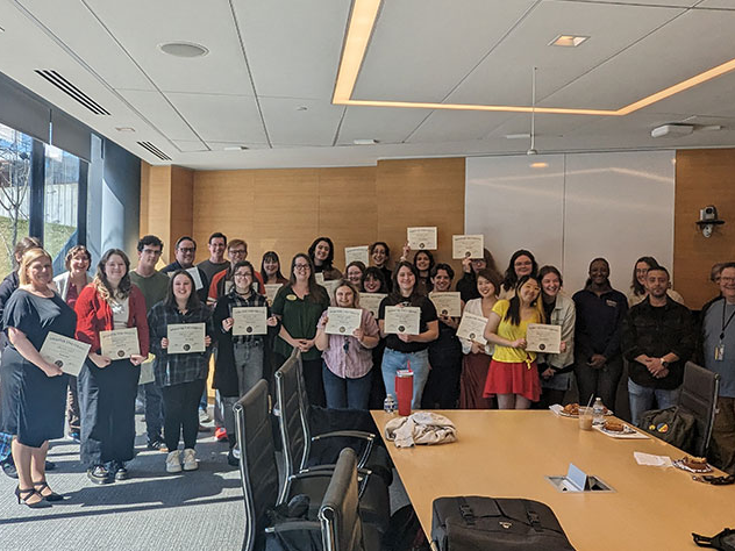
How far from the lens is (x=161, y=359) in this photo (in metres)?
4.40

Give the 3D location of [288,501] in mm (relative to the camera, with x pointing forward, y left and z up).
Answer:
(2647, 356, -1026)

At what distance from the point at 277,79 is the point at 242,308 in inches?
70.7

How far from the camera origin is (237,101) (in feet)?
14.4

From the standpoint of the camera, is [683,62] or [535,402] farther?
[535,402]

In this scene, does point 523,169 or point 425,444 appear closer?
point 425,444

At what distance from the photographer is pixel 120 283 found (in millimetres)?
4321

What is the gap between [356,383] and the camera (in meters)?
4.52

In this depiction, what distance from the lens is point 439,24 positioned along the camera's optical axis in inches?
117

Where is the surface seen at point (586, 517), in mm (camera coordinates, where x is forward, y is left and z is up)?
(1950, -737, -815)

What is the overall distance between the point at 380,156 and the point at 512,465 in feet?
16.2

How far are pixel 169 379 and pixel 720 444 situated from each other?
4.20 metres

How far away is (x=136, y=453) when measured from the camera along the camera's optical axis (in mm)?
4956

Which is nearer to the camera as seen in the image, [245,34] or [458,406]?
[245,34]

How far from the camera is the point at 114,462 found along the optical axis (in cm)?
438

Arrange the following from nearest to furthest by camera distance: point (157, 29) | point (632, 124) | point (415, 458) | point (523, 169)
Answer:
1. point (415, 458)
2. point (157, 29)
3. point (632, 124)
4. point (523, 169)

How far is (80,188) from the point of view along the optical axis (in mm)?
6676

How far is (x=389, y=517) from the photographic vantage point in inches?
112

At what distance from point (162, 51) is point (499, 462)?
2.85m

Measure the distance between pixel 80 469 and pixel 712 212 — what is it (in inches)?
257

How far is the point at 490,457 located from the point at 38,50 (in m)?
3.31

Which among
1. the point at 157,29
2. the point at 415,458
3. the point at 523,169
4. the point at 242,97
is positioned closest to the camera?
the point at 415,458

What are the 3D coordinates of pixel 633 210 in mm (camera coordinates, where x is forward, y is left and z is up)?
(6438, -2954, 718)
